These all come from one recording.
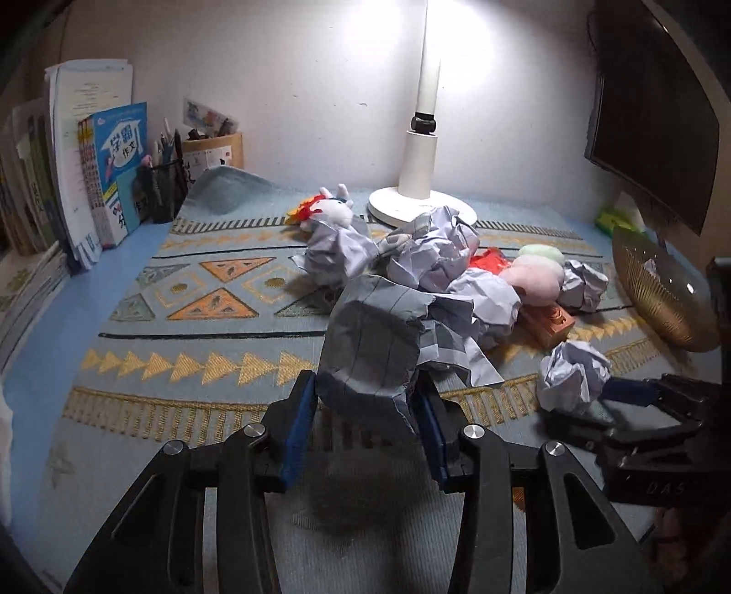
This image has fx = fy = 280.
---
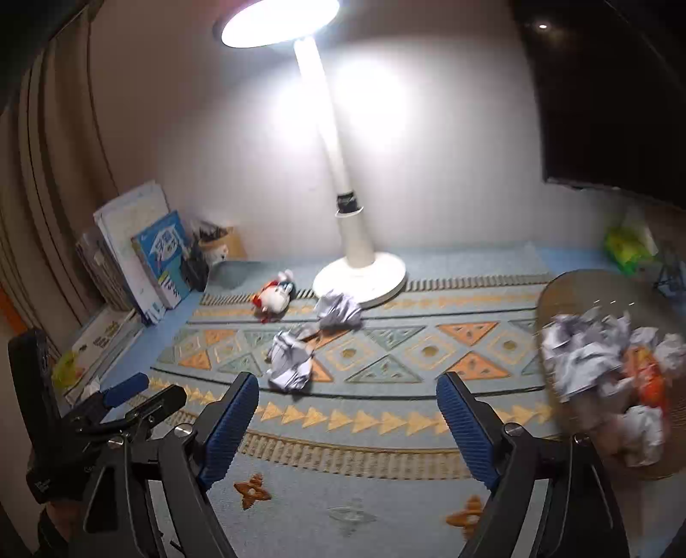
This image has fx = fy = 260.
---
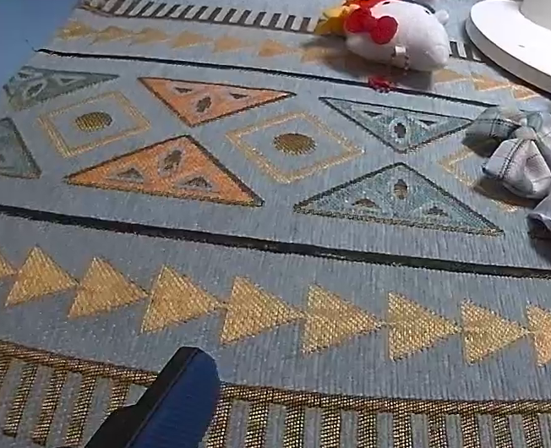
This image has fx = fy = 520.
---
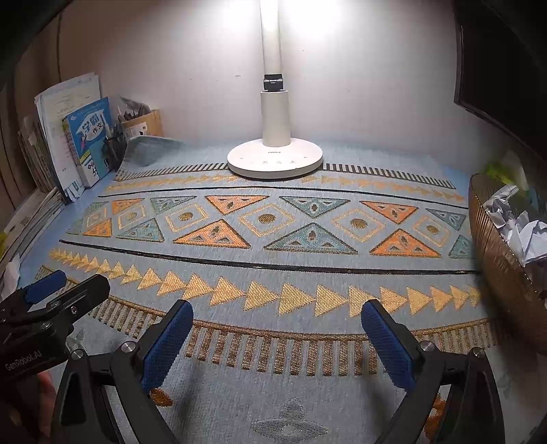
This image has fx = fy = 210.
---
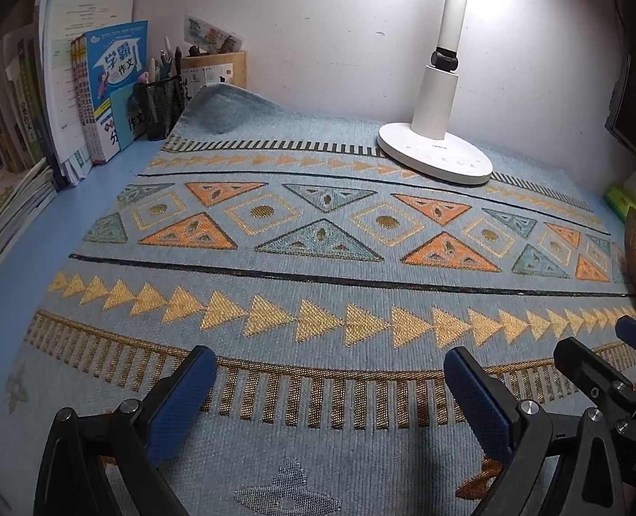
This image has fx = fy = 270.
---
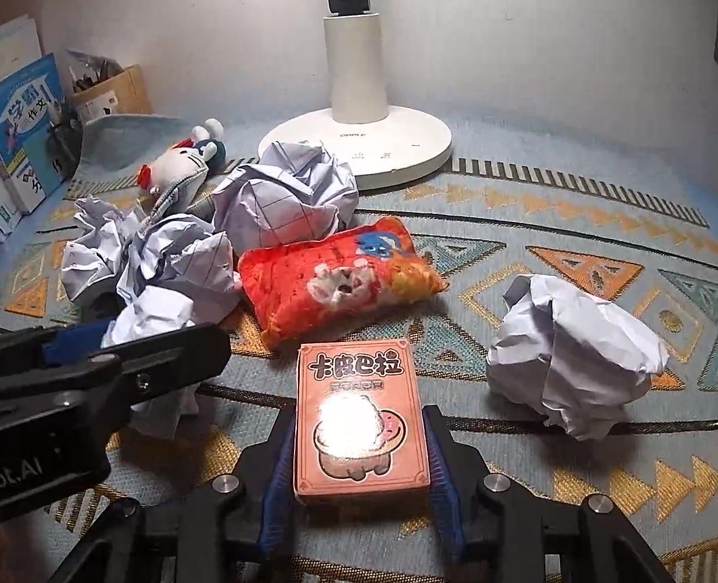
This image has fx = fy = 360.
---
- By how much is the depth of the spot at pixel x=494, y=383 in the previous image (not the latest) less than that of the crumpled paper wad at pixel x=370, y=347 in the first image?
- 31 millimetres.
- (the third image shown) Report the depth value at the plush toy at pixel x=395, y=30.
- About 267 millimetres.
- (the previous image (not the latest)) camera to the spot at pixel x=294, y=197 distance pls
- About 229 millimetres.
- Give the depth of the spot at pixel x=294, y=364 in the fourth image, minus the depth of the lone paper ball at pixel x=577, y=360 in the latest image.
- 32 millimetres.
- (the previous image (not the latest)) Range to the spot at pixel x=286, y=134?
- About 333 millimetres.
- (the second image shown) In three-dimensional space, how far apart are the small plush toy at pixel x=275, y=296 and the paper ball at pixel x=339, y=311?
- About 126 millimetres.
